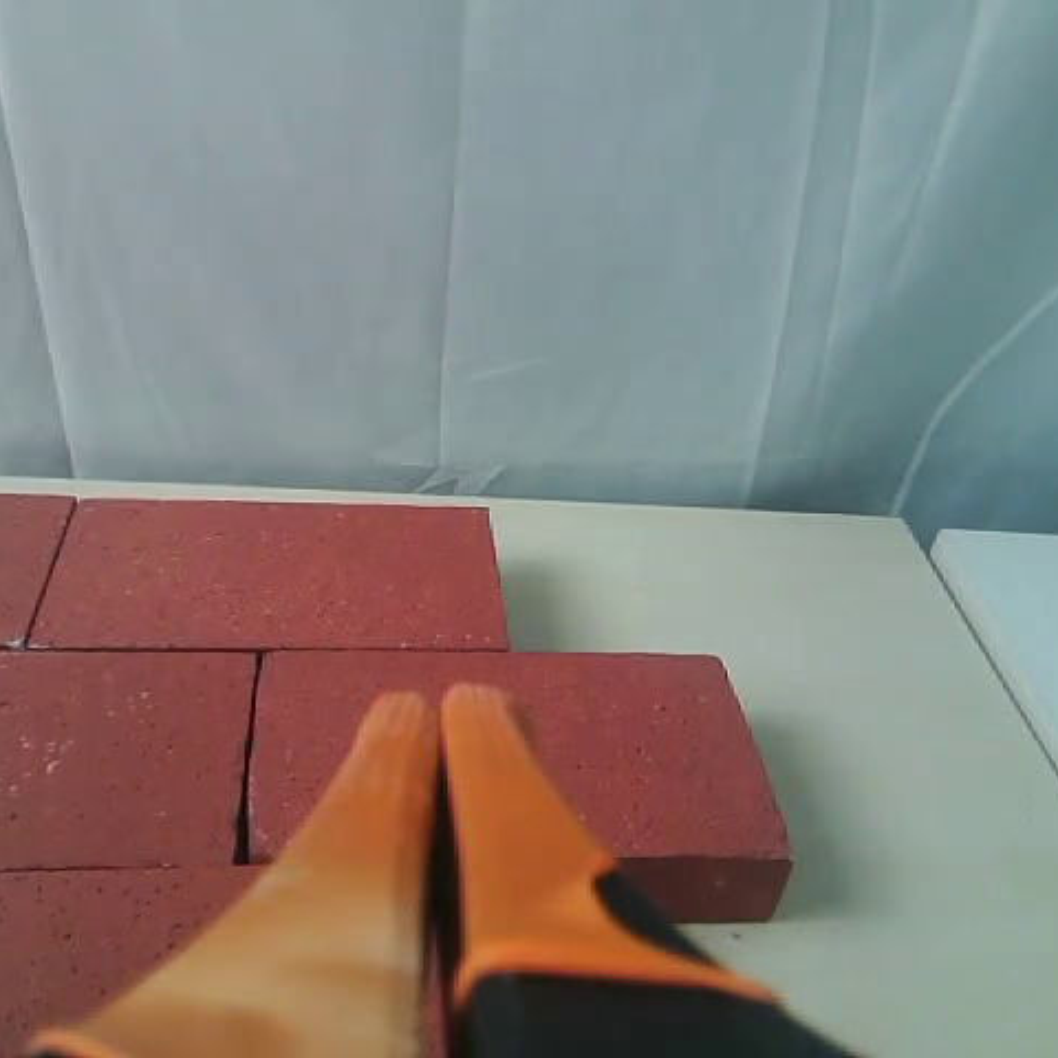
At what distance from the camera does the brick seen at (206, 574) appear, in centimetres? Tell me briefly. The camera is 58.4 cm from the brick seen at (206, 574).
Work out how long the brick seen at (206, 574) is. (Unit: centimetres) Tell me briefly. About 23.5 cm.
